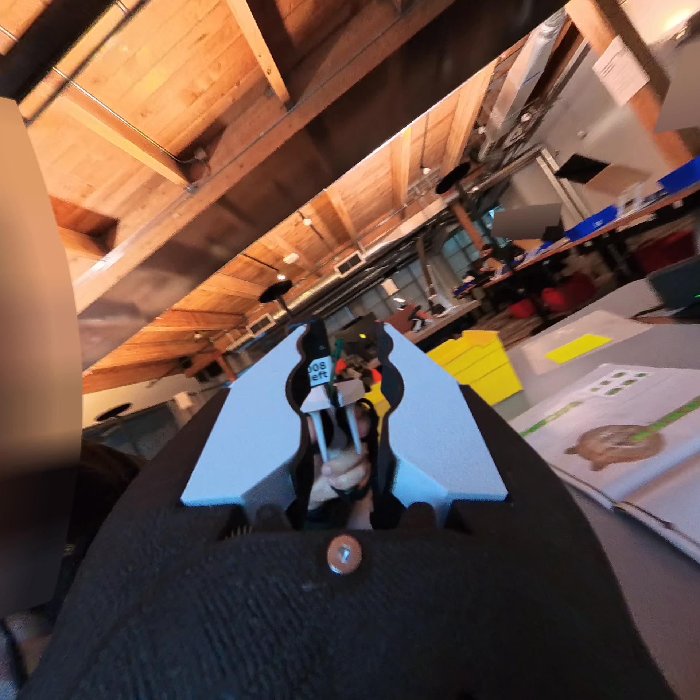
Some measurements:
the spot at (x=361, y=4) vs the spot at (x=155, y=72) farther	the spot at (x=361, y=4)
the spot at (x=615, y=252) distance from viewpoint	249 centimetres
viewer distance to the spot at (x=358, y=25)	262 centimetres
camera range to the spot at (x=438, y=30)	253 centimetres
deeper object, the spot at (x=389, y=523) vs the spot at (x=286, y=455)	the spot at (x=389, y=523)
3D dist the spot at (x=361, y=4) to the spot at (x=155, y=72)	185 centimetres
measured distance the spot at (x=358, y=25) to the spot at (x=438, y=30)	71 centimetres
